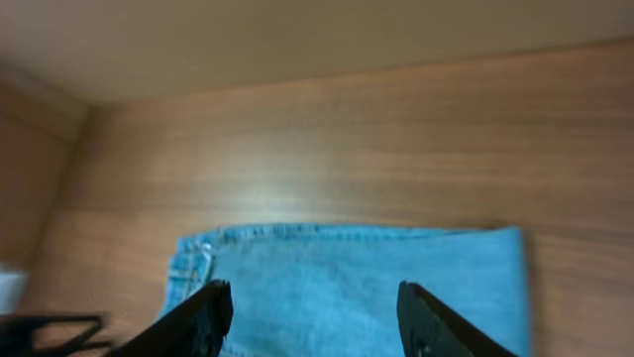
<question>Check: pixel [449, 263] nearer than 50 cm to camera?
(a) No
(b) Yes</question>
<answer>(b) Yes</answer>
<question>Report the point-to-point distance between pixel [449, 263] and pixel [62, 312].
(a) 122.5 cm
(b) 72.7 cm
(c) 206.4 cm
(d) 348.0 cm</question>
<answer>(b) 72.7 cm</answer>
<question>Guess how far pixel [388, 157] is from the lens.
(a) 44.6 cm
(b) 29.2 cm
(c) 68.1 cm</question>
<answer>(a) 44.6 cm</answer>
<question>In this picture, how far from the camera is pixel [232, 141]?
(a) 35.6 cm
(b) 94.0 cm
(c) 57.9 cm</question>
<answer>(c) 57.9 cm</answer>
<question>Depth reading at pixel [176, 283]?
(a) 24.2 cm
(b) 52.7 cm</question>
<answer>(b) 52.7 cm</answer>
